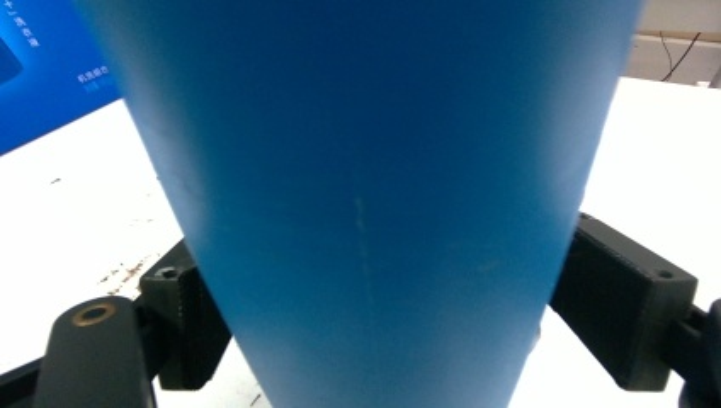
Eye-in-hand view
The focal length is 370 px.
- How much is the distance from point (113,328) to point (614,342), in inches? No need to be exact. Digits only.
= 4
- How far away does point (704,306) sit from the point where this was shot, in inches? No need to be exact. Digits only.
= 6
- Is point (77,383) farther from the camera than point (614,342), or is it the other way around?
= point (614,342)
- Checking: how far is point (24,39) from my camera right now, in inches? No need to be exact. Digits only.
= 11
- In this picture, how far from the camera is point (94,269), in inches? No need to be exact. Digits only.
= 8
